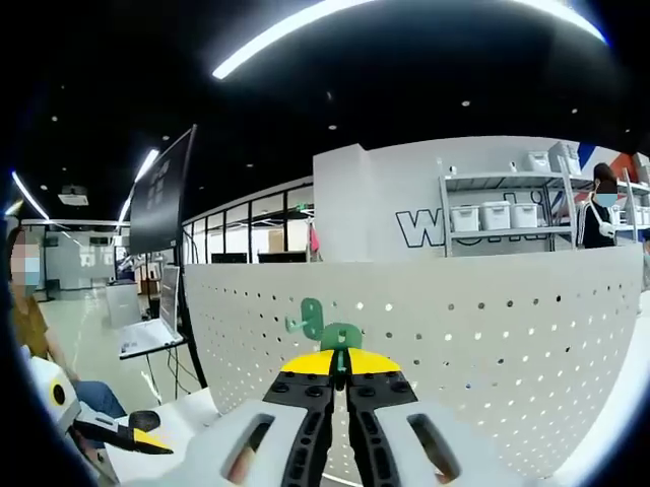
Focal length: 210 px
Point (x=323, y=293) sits 201 mm from the camera.
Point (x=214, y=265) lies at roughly 290 mm from the camera.
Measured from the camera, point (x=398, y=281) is 168 mm away.
